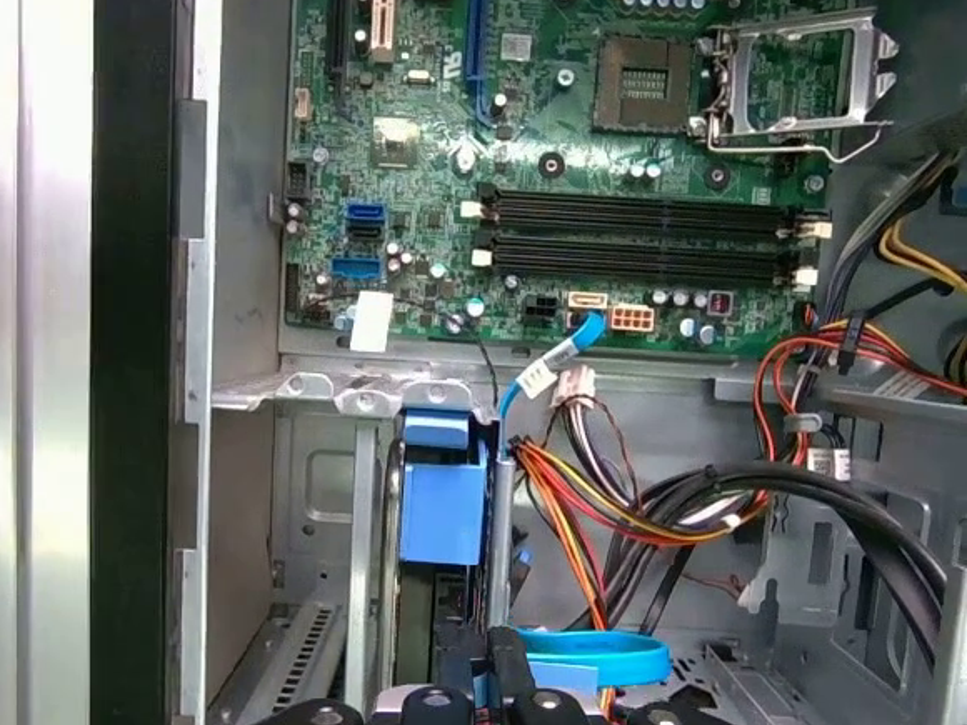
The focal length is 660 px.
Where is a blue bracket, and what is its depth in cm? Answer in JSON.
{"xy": [442, 517], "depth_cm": 17.2}
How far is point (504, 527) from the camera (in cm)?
18.4
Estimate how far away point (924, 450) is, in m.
0.226
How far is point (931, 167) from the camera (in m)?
0.280
